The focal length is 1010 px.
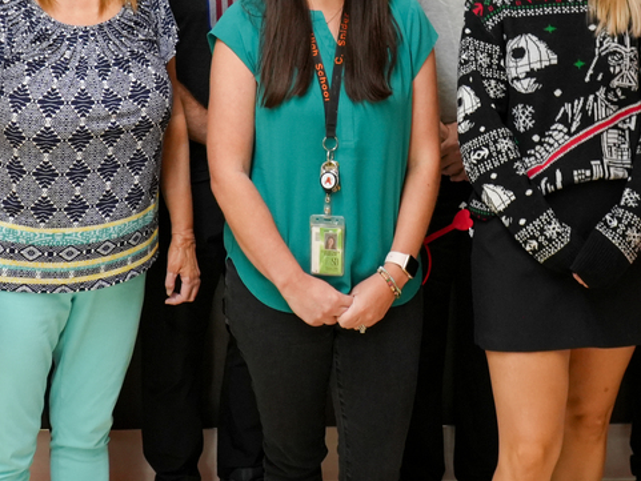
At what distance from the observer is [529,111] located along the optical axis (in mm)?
2103

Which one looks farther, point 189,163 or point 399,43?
point 189,163

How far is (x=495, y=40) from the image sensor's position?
83.5 inches

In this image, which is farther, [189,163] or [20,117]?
[189,163]

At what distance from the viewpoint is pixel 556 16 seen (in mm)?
2090

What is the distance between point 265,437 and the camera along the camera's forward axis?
2326mm

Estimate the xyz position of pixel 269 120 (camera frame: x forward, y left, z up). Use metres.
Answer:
(2.17, 0.11, 0.26)

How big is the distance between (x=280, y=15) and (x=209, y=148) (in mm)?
329

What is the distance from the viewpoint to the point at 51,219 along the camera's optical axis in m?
2.23

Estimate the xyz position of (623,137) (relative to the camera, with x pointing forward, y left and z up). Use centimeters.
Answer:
(210, -65, 22)

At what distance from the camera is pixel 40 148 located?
2.19 meters

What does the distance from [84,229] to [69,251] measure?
0.05 metres

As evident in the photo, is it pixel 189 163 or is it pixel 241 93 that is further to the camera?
pixel 189 163

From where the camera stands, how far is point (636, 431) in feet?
9.78

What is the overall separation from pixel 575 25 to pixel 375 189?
1.82ft

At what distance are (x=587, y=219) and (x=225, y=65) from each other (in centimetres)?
84

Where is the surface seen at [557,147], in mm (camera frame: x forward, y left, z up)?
(2099, -504, 197)

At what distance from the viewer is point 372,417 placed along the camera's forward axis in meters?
2.27

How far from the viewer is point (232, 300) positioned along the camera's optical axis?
2.33 meters

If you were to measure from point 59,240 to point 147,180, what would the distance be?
0.23 metres

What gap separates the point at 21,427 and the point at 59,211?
50 centimetres
